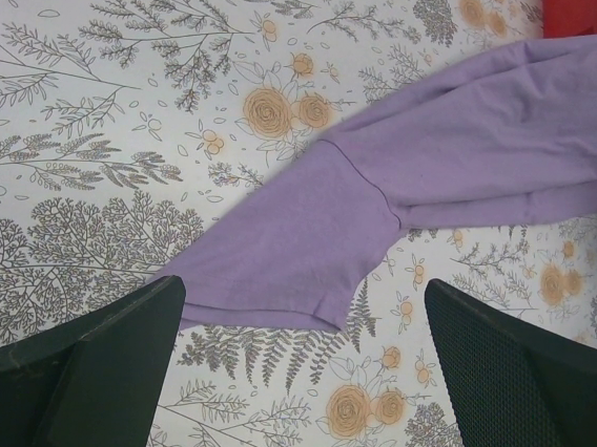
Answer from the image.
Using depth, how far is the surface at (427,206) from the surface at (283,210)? Straight-line distance, the surface at (427,206) to the surface at (283,210): 141 mm.
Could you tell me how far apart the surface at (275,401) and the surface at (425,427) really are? The vector from the surface at (275,401) to the surface at (425,427) has a length of 145 mm.
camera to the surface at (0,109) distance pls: The z-distance from the camera to the surface at (0,109) is 239 mm.
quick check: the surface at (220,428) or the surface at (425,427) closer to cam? Comparing the surface at (220,428) with the surface at (425,427), the nearer to the camera is the surface at (220,428).
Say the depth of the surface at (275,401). The distance from the camera to the surface at (275,401) is 287 mm.
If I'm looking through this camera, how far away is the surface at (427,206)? The distance between the camera and the surface at (427,206) comes out to 369 mm.
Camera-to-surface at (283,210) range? The surface at (283,210) appears at a camera distance of 309 mm.
